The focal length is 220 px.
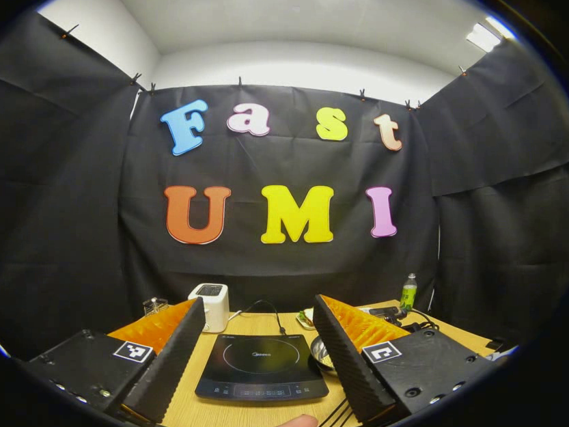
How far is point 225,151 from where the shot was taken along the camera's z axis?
999mm

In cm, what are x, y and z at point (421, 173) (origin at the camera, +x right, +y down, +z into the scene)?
(83.1, -26.2, 111.4)

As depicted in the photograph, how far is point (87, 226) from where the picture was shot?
0.631 meters

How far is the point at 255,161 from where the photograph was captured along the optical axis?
101.3 centimetres

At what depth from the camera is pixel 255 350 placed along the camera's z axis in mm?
477

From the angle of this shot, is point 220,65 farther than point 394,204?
Yes

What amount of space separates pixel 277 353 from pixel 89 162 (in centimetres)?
108.2

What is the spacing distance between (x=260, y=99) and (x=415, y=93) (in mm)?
1494

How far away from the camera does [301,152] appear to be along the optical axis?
105.8cm

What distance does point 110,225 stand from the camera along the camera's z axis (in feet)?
2.508

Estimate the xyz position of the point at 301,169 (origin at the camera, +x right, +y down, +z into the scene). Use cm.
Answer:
(8.6, -24.1, 104.5)

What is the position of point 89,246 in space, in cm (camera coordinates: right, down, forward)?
(-80.0, 16.9, 62.5)

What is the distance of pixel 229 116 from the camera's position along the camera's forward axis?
1033mm

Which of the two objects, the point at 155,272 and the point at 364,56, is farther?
the point at 364,56

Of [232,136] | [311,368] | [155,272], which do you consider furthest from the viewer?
[232,136]

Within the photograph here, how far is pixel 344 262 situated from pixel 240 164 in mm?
726

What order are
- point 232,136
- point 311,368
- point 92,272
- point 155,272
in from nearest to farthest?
1. point 311,368
2. point 92,272
3. point 155,272
4. point 232,136

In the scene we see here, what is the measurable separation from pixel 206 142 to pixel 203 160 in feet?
0.382

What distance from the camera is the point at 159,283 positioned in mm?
862

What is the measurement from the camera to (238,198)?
979 mm

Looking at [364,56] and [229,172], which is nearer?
[229,172]

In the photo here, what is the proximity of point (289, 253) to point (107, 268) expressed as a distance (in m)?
0.845

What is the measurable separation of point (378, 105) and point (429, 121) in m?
0.385
